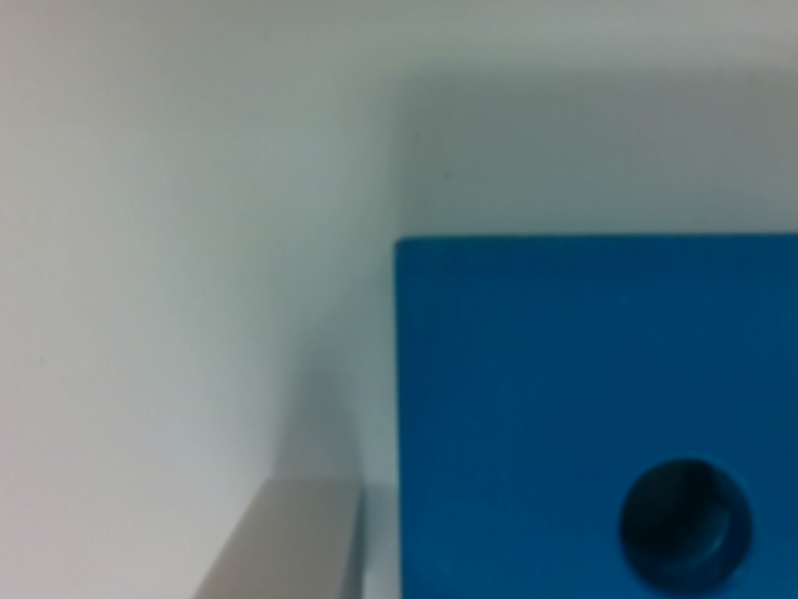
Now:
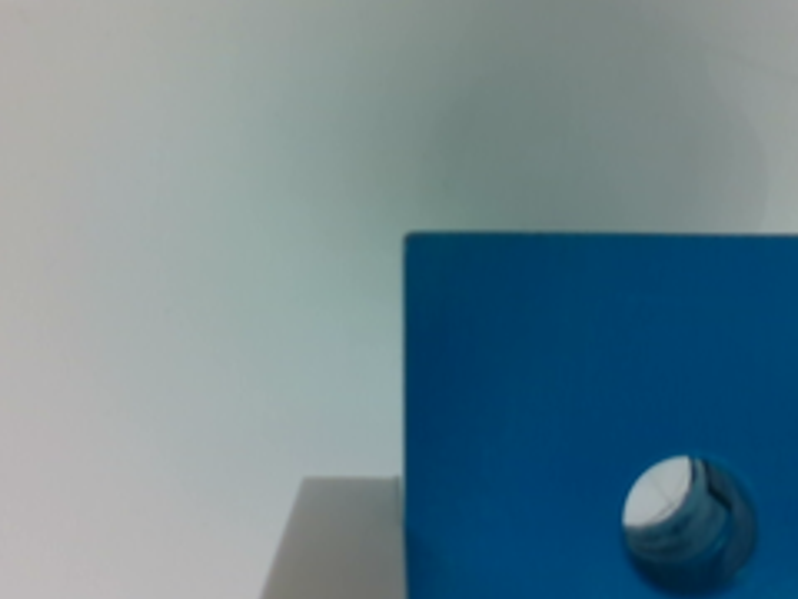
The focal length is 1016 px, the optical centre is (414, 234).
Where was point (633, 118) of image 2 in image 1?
[735, 67]
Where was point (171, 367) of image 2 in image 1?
[49, 431]
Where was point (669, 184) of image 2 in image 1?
[788, 165]
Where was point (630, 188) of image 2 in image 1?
[729, 169]
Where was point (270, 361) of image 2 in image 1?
[199, 422]
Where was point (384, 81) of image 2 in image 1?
[369, 10]
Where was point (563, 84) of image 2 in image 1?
[633, 17]
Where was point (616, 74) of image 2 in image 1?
[711, 3]
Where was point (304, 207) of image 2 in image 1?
[250, 195]
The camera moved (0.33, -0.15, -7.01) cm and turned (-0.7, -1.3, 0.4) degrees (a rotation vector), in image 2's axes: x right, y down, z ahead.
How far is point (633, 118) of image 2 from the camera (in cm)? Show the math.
In image 1: (735, 67)
Lens distortion: small
Corrected for the turn = (735, 67) rotated by (0.7, 1.3, -0.4) degrees = (760, 51)
Parallax in x = 760 - 633 = 127 px
Pixels from centre = 760 - 414 = 346 px
Depth = (focal length * move right - pixels from centre * move ahead) / parallax = (1016 * 0.33 - 346 * (-7.01)) / 127 = (335.28 - (-2425.46)) / 127 = 2760.74 / 127 = 21.7 cm
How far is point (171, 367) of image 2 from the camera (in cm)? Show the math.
In image 1: (49, 431)
Lens distortion: small
Corrected for the turn = (49, 431) rotated by (0.7, 1.3, -0.4) degrees = (77, 419)
Parallax in x = 77 - 171 = -94 px
Pixels from centre = 77 - 414 = -337 px
Depth = (focal length * move right - pixels from centre * move ahead) / parallax = (1016 * 0.33 - (-337) * (-7.01)) / (-94) = (335.28 - 2362.37) / (-94) = -2027.09 / (-94) = 21.6 cm
